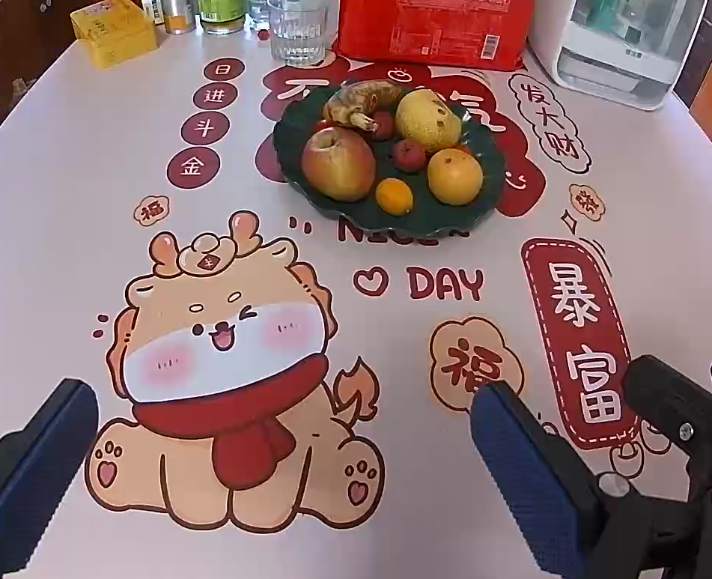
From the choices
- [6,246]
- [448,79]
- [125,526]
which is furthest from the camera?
[448,79]

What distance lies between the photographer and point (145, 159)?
439mm

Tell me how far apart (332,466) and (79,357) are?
211 millimetres

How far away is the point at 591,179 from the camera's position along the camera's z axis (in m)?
0.51

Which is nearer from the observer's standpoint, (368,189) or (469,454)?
(469,454)

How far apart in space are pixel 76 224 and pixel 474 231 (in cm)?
38.5

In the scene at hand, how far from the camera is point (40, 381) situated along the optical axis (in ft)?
0.97

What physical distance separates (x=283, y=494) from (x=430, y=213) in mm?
277

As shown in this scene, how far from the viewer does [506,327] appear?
37.7cm

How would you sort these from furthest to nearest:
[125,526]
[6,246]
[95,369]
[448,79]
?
1. [448,79]
2. [6,246]
3. [95,369]
4. [125,526]

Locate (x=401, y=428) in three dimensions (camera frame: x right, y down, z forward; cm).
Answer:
(3.5, 10.0, 32.1)

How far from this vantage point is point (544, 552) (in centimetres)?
7.8

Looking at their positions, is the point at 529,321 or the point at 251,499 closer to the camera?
the point at 251,499

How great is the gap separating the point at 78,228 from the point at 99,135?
0.487 ft

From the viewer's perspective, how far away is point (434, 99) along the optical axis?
1.452ft

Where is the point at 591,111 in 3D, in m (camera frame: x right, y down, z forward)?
(0.369, -0.256, 0.600)

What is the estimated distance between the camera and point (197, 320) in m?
0.35

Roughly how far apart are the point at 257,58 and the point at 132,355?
0.45 metres

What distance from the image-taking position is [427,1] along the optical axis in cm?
50.9

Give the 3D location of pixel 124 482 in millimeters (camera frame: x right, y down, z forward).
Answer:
(-153, 137, 269)

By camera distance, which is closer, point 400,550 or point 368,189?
point 400,550

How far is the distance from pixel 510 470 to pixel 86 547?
289 millimetres

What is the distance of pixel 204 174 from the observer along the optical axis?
1.424 feet
